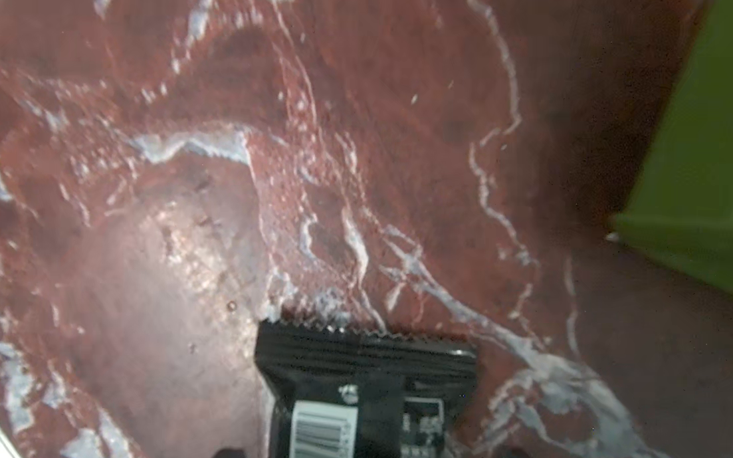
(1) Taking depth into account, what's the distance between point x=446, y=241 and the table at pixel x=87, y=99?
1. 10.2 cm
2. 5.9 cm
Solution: 1
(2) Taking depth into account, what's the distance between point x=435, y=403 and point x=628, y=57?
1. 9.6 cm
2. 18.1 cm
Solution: 1
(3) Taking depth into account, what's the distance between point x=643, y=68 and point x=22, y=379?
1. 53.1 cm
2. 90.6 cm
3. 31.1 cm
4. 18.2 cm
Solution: 4
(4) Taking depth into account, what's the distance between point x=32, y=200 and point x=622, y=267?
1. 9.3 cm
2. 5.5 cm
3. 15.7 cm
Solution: 3
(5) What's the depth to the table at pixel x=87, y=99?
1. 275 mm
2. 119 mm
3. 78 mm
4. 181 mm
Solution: 2
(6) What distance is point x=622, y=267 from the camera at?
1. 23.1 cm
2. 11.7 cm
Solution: 2
